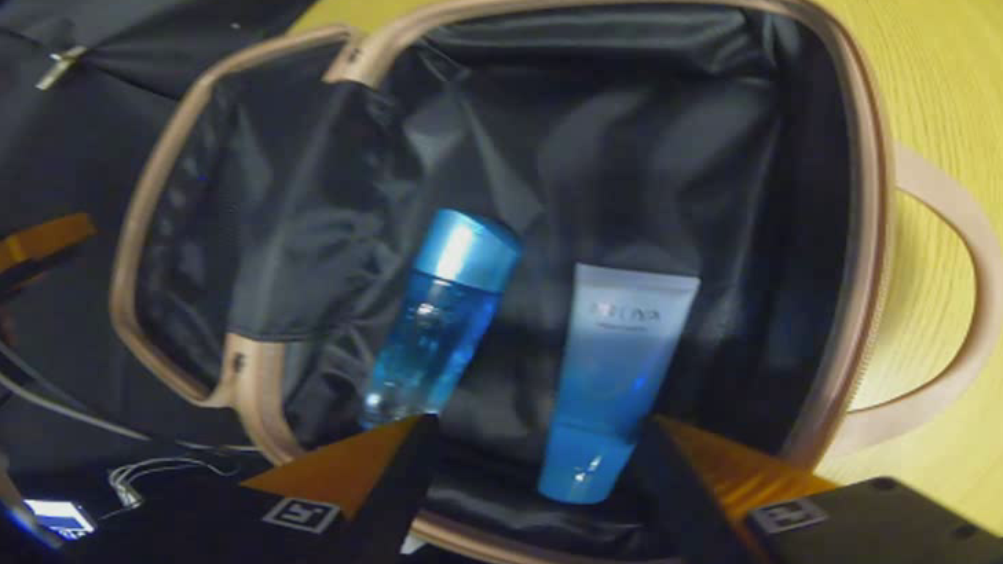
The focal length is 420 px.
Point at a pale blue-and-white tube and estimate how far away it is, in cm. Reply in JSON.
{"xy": [614, 374], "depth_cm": 16.8}
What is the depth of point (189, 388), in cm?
19.8
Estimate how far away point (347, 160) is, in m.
0.182
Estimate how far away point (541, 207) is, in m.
0.198
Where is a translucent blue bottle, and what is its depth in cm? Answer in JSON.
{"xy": [439, 319], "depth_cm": 18.5}
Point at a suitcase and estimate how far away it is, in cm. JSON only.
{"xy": [527, 24], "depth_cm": 16.3}
